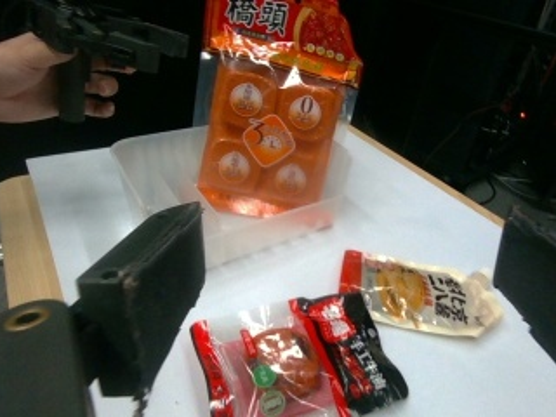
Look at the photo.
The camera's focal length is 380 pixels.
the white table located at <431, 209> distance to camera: 51 centimeters
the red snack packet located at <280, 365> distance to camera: 29 centimeters
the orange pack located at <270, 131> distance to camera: 44 centimeters
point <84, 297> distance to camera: 6 centimeters
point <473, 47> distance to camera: 136 centimeters
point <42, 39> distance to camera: 33 centimeters
